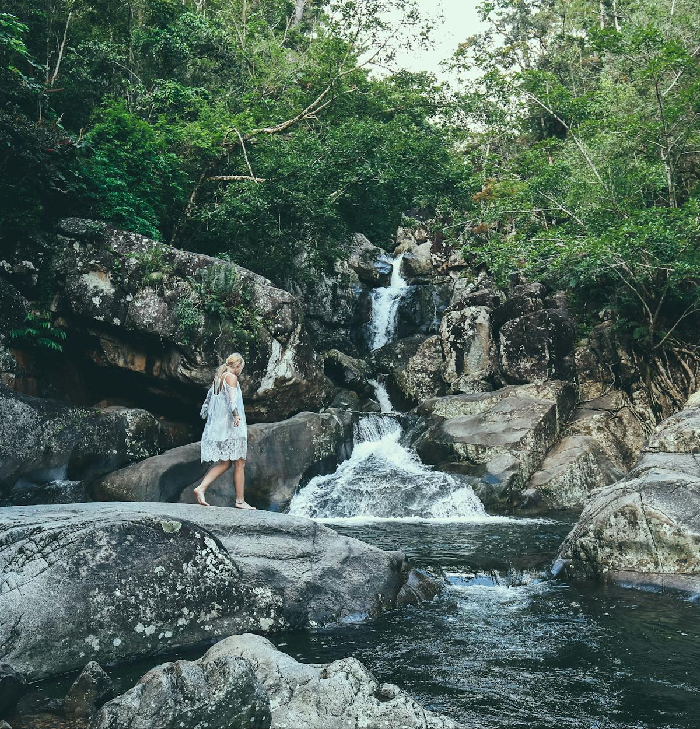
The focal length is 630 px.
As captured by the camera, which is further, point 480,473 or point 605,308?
point 605,308

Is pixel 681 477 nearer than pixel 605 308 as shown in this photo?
Yes

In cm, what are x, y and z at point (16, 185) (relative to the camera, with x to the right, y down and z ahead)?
(-707, -380, 1336)

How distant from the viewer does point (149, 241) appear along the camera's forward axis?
47.5 ft

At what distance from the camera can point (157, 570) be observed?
17.3ft

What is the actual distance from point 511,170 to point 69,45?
15615 mm

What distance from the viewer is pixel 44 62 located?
697 inches

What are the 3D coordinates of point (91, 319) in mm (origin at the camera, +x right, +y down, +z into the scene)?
(-5724, -1000, 13938)

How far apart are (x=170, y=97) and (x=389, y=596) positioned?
687 inches

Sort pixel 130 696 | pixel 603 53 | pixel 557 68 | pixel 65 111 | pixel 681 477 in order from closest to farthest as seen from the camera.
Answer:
pixel 130 696, pixel 681 477, pixel 65 111, pixel 603 53, pixel 557 68

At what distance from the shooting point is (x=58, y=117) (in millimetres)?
15344

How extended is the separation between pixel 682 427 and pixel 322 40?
680 inches

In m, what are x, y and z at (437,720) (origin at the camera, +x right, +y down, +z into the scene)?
(0.45, 1.84, 3.26)

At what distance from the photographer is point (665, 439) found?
10.4 m

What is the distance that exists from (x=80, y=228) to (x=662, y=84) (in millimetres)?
16162

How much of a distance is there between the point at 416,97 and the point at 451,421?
14497 mm

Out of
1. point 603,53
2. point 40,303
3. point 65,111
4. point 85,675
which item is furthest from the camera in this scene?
point 603,53

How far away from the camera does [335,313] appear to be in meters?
23.1

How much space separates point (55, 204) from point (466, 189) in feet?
40.7

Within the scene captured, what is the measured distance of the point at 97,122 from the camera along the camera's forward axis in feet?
53.5

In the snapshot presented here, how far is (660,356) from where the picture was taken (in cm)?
1777

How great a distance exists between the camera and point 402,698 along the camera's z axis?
3.29 meters

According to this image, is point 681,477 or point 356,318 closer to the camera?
point 681,477
